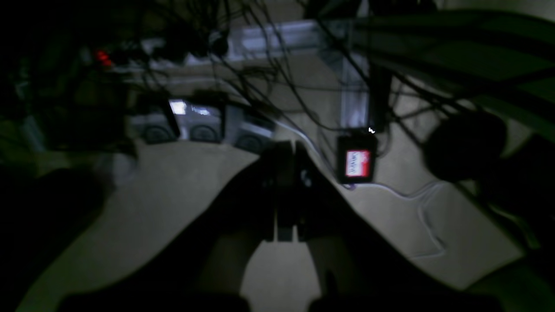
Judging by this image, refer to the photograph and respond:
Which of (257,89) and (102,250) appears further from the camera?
(102,250)

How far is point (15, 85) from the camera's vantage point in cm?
53.8

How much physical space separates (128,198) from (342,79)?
76.8 cm

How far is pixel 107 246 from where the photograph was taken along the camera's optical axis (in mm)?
925

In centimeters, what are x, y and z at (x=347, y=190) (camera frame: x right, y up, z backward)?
(22.1, -10.7, -80.0)

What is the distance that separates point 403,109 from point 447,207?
415 mm

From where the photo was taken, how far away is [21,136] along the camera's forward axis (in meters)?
0.643

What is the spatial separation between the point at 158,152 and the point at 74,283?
3.025ft

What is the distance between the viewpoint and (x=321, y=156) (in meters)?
0.690

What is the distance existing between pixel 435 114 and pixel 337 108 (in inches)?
11.18

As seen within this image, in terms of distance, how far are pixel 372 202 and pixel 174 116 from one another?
68.3 centimetres

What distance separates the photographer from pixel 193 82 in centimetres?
58.9

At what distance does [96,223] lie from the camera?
2.824 ft

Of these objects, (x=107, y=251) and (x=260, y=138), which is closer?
(x=260, y=138)

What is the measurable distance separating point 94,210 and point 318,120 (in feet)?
2.250

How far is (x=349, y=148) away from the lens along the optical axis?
595mm

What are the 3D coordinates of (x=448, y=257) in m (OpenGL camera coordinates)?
(0.664, -0.394, -0.931)

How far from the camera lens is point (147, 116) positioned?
0.586 m

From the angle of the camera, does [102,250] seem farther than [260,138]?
Yes

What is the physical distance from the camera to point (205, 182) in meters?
0.738

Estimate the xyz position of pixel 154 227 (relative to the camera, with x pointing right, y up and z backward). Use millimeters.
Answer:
(-461, -249, -849)
